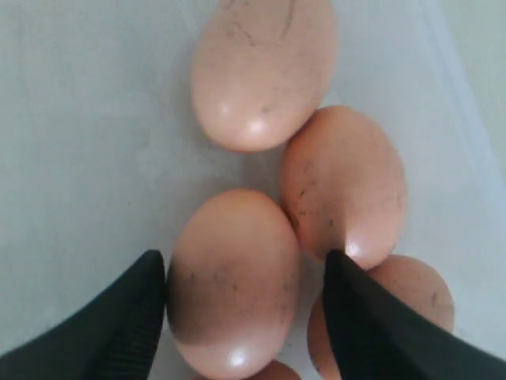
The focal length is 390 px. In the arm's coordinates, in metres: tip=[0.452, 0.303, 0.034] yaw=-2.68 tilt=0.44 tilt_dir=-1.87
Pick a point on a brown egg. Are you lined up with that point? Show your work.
Brown egg: at (234, 283)
Where the gripper would land: (249, 276)
Gap right in the picture: about -0.009 m
Gap up in the picture: about 0.004 m
Picture right, in the arm's axes = (cos(yaw), sin(yaw)) = (cos(-2.68), sin(-2.68)) = (-0.895, -0.445)
Picture up, in the arm's axes = (-sin(yaw), cos(yaw)) = (0.445, -0.895)
Move = gap right * picture right + gap up * picture up = -0.009 * (-0.895, -0.445) + 0.004 * (0.445, -0.895) = (0.010, 0.000) m
Goal = tip + move = (0.452, 0.303) + (0.010, 0.000) = (0.462, 0.303) m
Distance to move = sqrt(0.010^2 + 0.000^2) = 0.010 m
Lined up (within 0.02 m)? 0.010 < 0.02, so yes
